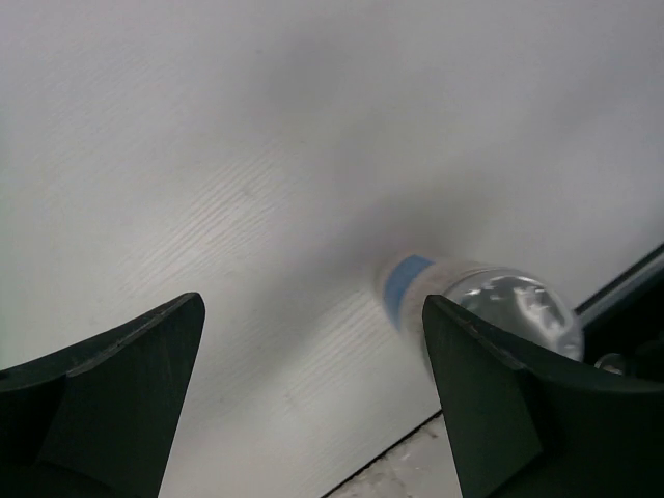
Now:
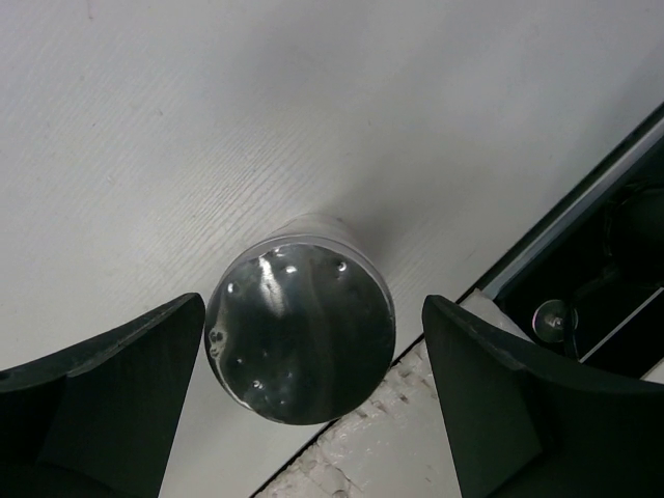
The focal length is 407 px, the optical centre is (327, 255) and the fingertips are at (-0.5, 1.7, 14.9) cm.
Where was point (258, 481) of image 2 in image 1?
[325, 488]
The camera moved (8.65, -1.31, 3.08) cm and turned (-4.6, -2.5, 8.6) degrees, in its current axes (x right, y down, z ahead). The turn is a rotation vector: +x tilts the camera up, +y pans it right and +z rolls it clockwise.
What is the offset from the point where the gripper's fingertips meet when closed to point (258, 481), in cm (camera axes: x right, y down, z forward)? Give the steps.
In image 1: (325, 488)
Lens distortion: small
Corrected for the turn = (325, 488) rotated by (4.6, 2.5, -8.6) degrees = (374, 444)
Parallax in x = 374 - 258 = 116 px
Pixels from centre = 374 - 327 = 47 px
Depth = (focal length · move right - pixels from centre · move ahead) / parallax = (407 · 8.65 - 47 · 3.08) / 116 = (3520.55 - 144.76) / 116 = 3375.79 / 116 = 29.1 cm
Right of the camera ≈ -5.0 cm
Down from the camera ≈ 16.4 cm
Offset = (right, down, depth) - fingertips = (-5.0, 16.4, 29.1) - (-0.5, 1.7, 14.9) = (-4.5, 14.7, 14.2) cm
Would the fingertips close on that exact spot? no
